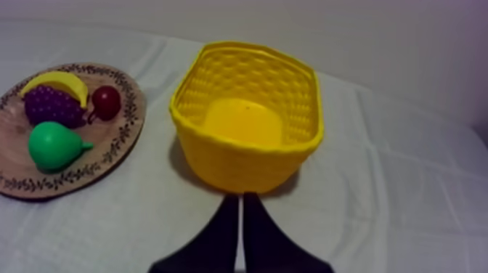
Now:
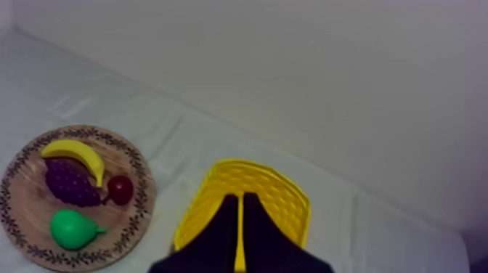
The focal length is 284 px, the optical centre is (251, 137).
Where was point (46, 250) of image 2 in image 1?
[26, 179]
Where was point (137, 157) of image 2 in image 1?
[122, 76]
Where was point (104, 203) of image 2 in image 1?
[90, 122]
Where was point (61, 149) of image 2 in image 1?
[41, 82]
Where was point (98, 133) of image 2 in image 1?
[79, 67]
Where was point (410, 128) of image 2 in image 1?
[394, 11]
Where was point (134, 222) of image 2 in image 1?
[125, 130]
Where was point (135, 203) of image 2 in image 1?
[124, 114]
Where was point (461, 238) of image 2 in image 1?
[476, 131]
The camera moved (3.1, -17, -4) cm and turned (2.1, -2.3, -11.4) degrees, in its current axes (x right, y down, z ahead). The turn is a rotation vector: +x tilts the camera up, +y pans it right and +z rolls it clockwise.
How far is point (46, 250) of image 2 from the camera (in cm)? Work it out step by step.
In image 1: (26, 179)
Lens distortion: too large to triangulate
Depth by eye ≈ 33.4 cm
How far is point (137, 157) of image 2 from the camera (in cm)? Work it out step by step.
In image 1: (122, 76)
Lens distortion: too large to triangulate
Depth by eye ≈ 51.0 cm
